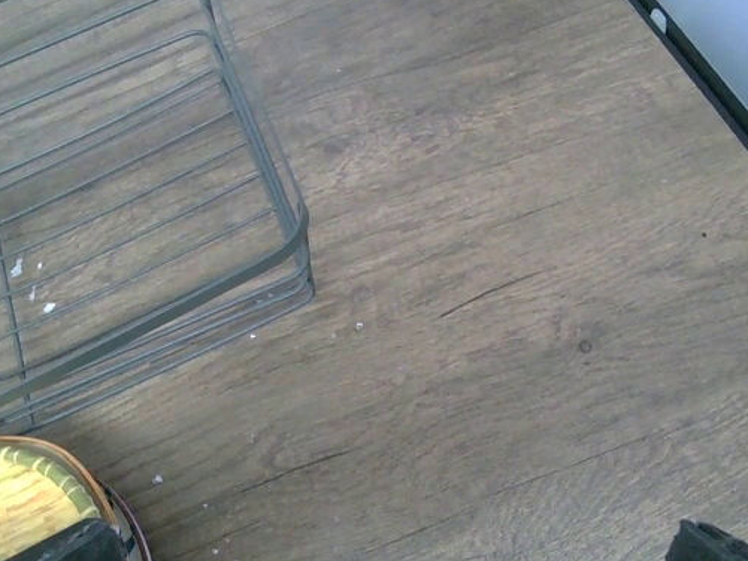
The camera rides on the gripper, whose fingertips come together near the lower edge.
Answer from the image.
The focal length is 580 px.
1. How much further along its pointing direction must the tool tip go to reach the level of the dish rack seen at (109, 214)?
13.8 inches
2. Figure out whether the dish rack lies left or right of the hand.
left
